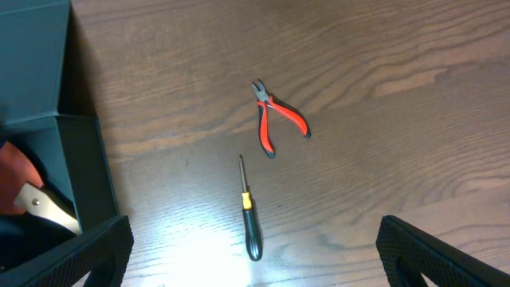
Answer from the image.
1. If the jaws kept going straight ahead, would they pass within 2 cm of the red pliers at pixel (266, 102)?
no
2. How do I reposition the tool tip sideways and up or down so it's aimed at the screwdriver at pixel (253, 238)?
right by 0.0 cm; down by 20.7 cm
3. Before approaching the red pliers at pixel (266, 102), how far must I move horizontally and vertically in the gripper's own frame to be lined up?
right by 1.8 cm; down by 3.0 cm
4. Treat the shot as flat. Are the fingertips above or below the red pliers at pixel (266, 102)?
below
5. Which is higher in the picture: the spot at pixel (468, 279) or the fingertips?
the fingertips
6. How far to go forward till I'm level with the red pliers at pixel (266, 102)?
28.6 cm
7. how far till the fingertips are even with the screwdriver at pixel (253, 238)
20.7 cm
